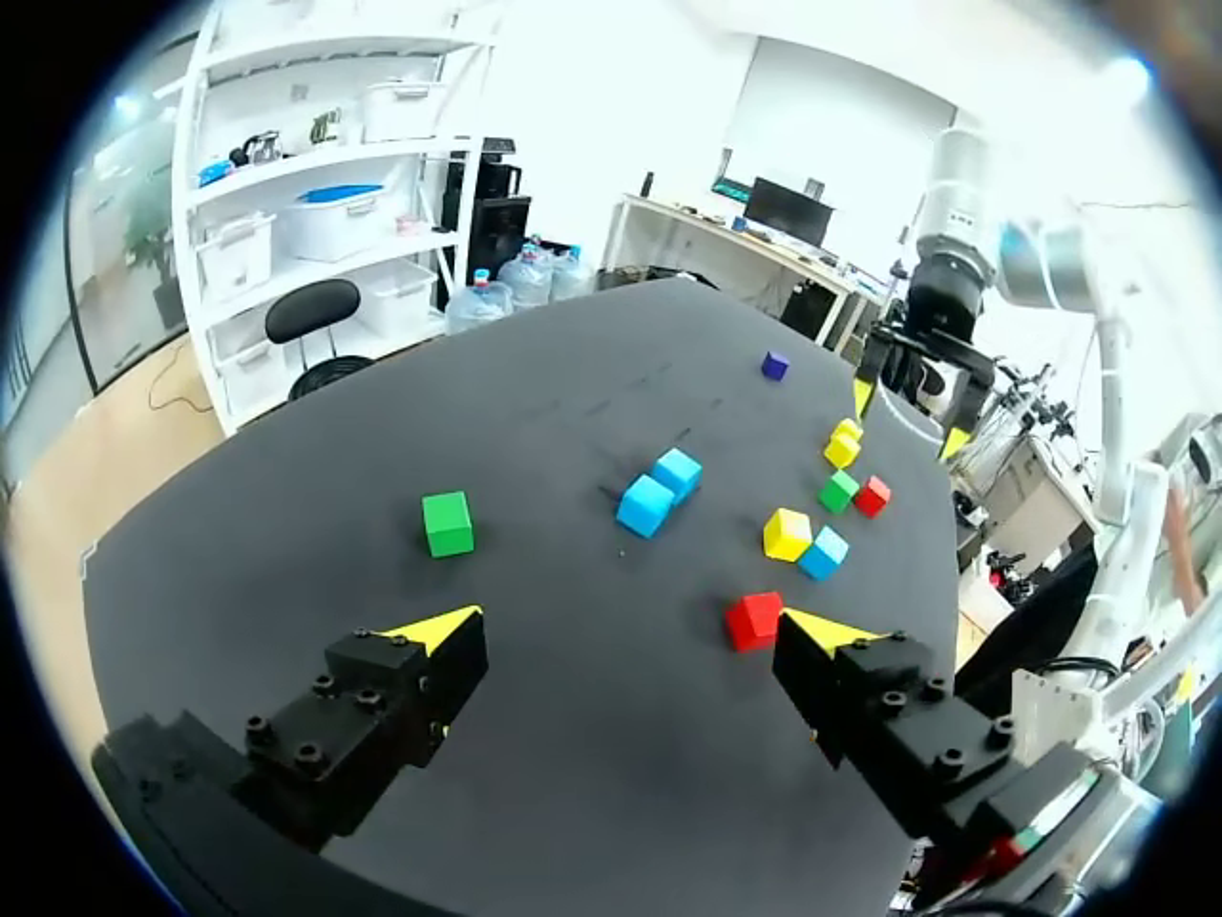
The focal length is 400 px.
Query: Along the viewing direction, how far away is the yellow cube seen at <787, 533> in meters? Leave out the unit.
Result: 0.302
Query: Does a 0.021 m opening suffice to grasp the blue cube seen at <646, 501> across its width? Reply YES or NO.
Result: NO
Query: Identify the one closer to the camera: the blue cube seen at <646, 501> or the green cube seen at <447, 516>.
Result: green cube
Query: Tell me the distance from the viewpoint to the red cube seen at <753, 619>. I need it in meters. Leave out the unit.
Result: 0.240
